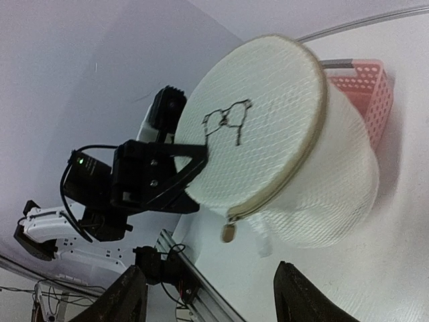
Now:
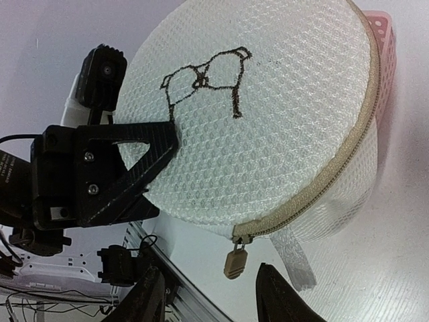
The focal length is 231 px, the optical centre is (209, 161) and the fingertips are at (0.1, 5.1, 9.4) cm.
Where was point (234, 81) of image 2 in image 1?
[240, 122]
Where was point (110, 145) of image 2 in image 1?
[169, 157]
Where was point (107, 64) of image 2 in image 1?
[172, 100]
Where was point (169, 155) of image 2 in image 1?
[201, 165]
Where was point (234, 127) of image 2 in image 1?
[236, 151]
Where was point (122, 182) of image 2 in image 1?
[172, 180]
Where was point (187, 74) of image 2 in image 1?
[217, 115]
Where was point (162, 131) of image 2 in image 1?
[200, 151]
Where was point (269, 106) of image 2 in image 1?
[255, 139]
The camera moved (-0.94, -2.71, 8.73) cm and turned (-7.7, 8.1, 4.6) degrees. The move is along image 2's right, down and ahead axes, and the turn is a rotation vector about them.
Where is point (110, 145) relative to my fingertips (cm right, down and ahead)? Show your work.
Match in image 1: (169, 157)
Lens distortion: too large to triangulate
Estimated depth ≈ 14.1 cm
Right of the camera ≈ -6.5 cm
Down from the camera ≈ -1.0 cm
From the fingertips = (right, down, depth) − fingertips = (-6.5, -1.0, 14.1) − (0.1, 5.1, 9.4) = (-6.6, -6.1, 4.7) cm
Would the fingertips close on that exact spot? no
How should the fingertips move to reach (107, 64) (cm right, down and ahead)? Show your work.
Match in image 1: (172, 100)
Lens distortion: too large to triangulate
Estimated depth ≈ 16.6 cm
Right of the camera ≈ -8.5 cm
Down from the camera ≈ -8.1 cm
From the fingertips = (right, down, depth) − fingertips = (-8.5, -8.1, 16.6) − (0.1, 5.1, 9.4) = (-8.6, -13.2, 7.2) cm
Would the fingertips close on that exact spot? no
